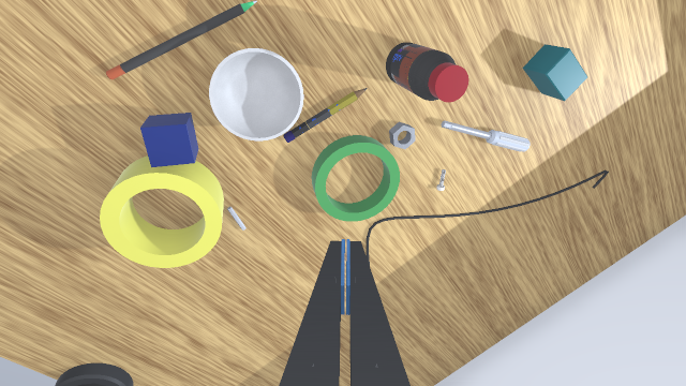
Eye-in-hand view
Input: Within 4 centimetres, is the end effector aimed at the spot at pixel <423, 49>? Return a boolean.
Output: False
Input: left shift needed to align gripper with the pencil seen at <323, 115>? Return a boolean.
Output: True
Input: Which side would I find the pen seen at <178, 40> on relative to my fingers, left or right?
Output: Left.
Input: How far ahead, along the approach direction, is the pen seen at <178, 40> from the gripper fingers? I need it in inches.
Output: 8.7 inches.
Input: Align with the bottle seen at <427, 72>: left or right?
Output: Right.
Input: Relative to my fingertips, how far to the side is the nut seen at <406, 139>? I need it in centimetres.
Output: 6.9 centimetres to the right.
